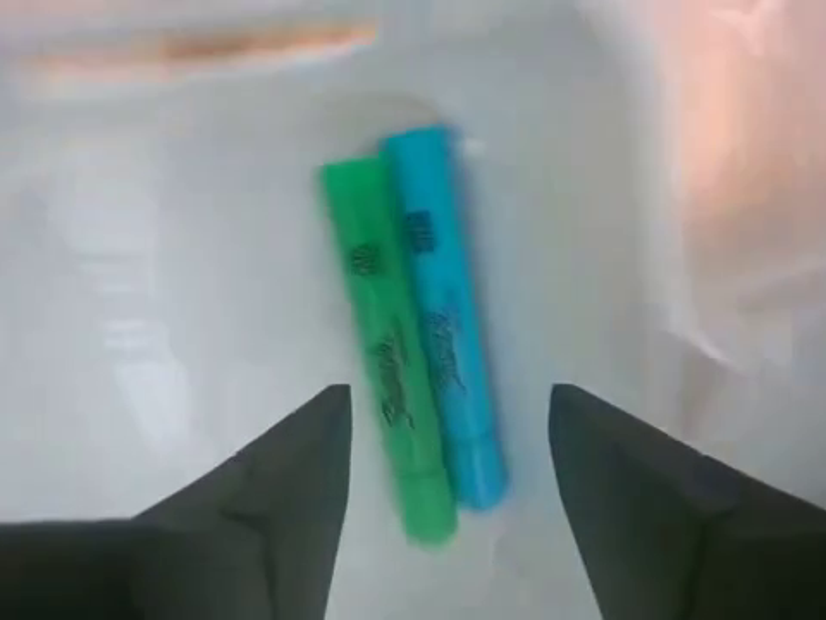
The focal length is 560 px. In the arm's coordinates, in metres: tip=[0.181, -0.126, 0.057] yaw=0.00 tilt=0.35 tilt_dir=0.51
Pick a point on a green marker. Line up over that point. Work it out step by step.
Green marker: pixel (358, 178)
Where the gripper would land: (384, 345)
Error right in the image ≈ -0.007 m
Error up in the image ≈ 0.046 m
Image right, in the arm's axes = (cos(yaw), sin(yaw)) = (cos(0.00), sin(0.00)) = (1.000, 0.000)
Image up, in the arm's axes = (-sin(yaw), cos(yaw)) = (0.000, 1.000)
Move = error right * image right + error up * image up = -0.007 * (1.000, 0.000) + 0.046 * (0.000, 1.000) = (-0.007, 0.046) m
Goal = tip + move = (0.181, -0.126) + (-0.007, 0.046) = (0.174, -0.080) m
Distance to move = sqrt((-0.007)^2 + 0.046^2) = 0.047 m
Lined up to begin with (within 0.02 m)? 0.047 >= 0.02, so no
